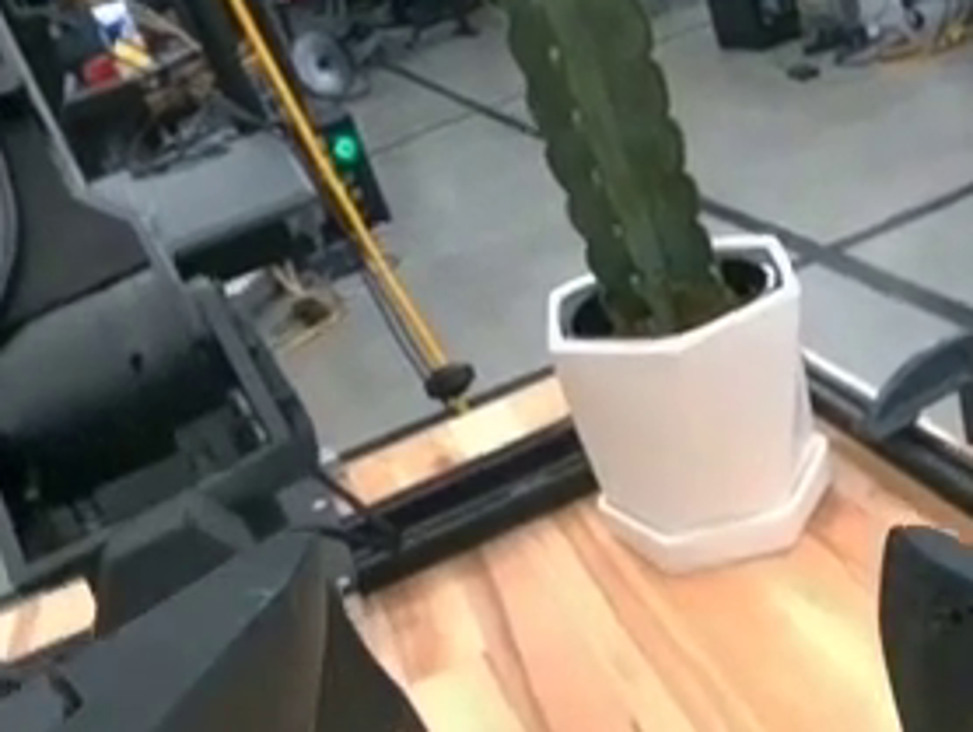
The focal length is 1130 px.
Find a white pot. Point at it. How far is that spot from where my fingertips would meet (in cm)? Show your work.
Where the fingertips would meet: at (611, 574), depth ≈ 10.9 cm
White pot: at (694, 411), depth ≈ 55.8 cm
Forward = object depth - fingertip depth = 55.8 - 10.9 = 44.9 cm
Right of the fingertips ≈ 8.5 cm
Down from the fingertips ≈ -0.4 cm
Straight-line distance = sqrt(forward^2 + right^2 + down^2) = sqrt(44.9^2 + 8.5^2 + (-0.4)^2) = 45.7 cm
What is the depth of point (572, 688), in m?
0.558
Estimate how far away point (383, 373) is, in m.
3.446
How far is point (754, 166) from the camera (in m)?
3.962
